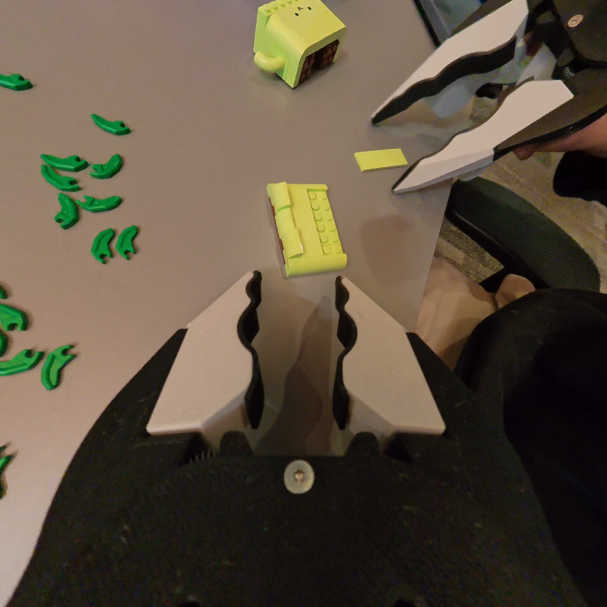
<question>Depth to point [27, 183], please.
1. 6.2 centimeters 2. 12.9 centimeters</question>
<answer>2</answer>
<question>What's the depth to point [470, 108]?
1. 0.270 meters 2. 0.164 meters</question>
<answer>1</answer>
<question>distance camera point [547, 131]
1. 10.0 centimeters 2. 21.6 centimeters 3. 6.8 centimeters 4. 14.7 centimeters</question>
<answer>4</answer>
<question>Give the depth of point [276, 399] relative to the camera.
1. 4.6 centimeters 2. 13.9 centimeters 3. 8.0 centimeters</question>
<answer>2</answer>
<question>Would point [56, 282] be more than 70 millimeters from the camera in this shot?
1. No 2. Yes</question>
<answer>2</answer>
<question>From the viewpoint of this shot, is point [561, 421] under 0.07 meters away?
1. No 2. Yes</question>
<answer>1</answer>
